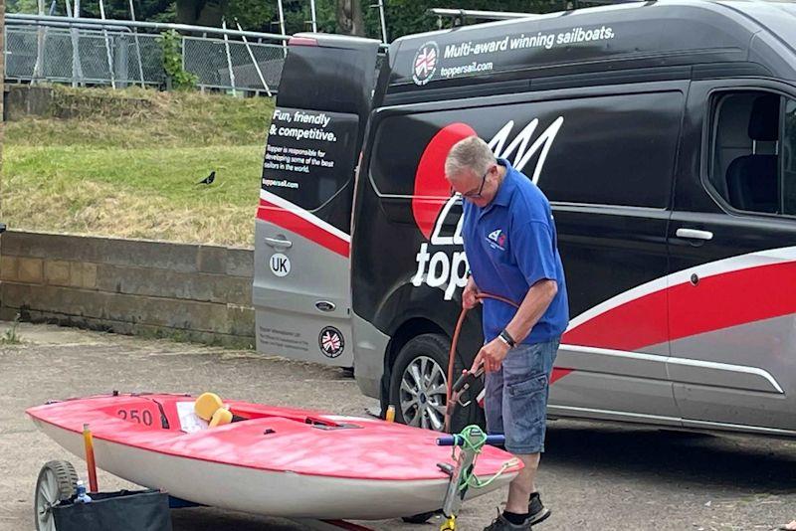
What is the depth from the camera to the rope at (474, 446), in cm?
598.0
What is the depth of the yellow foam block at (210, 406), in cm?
744.9
